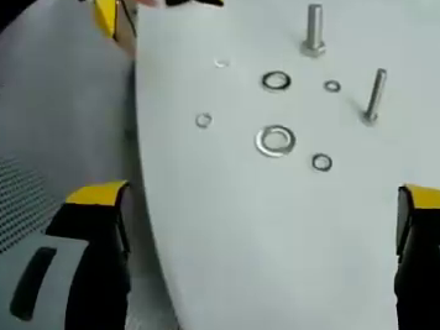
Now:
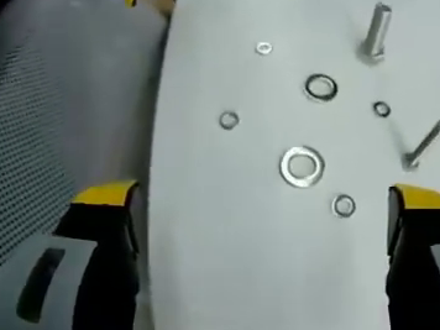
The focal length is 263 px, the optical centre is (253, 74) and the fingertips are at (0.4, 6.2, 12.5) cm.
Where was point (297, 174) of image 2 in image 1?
[272, 147]
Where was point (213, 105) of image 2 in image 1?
[188, 112]
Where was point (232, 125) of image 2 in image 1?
[207, 123]
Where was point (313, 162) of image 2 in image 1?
[284, 135]
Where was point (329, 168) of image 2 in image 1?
[299, 138]
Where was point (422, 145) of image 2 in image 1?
[372, 98]
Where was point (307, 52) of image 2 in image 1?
[258, 58]
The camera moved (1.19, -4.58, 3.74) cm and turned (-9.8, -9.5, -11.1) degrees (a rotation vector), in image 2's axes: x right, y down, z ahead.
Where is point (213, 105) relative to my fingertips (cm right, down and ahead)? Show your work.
Match in image 1: (188, 112)
Lens distortion: small
With the camera's turn undone = (188, 112) rotated by (9.8, 9.5, 11.1) degrees = (231, 58)
Disparity in y = 58 - 105 = -47 px
Pixels from centre = 58 - 74 = -16 px
Depth = (focal length * move down - pixels from centre * move ahead) / disparity = (263 * (-4.58) - (-16) * 3.74) / (-47) = (-1204.54 - (-59.84)) / (-47) = -1144.7 / (-47) = 24.4 cm
Right of the camera = (x - centre x) * depth / focal length = (213 - 253) * 24.4 / 263 = -3.7 cm
Down from the camera = (y - centre y) * depth / focal length = (105 - 74) * 24.4 / 263 = 2.9 cm
From the fingertips = (right, down, depth) - fingertips = (-3.7, 2.9, 24.4) - (0.4, 6.2, 12.5) = (-4.1, -3.3, 11.9) cm
Would closing now pinch that exact spot? no
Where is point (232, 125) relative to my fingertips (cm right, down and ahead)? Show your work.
Match in image 1: (207, 123)
Lens distortion: small
With the camera's turn undone = (207, 123) rotated by (9.8, 9.5, 11.1) degrees = (247, 72)
Disparity in y = 72 - 125 = -53 px
Pixels from centre = 72 - 74 = -2 px
Depth = (focal length * move down - pixels from centre * move ahead) / disparity = (263 * (-4.58) - (-2) * 3.74) / (-53) = (-1204.54 - (-7.48)) / (-53) = -1197.06 / (-53) = 22.6 cm
Right of the camera = (x - centre x) * depth / focal length = (232 - 253) * 22.6 / 263 = -1.8 cm
Down from the camera = (y - centre y) * depth / focal length = (125 - 74) * 22.6 / 263 = 4.4 cm
From the fingertips = (right, down, depth) - fingertips = (-1.8, 4.4, 22.6) - (0.4, 6.2, 12.5) = (-2.2, -1.8, 10.1) cm
Would closing now pinch that exact spot? no
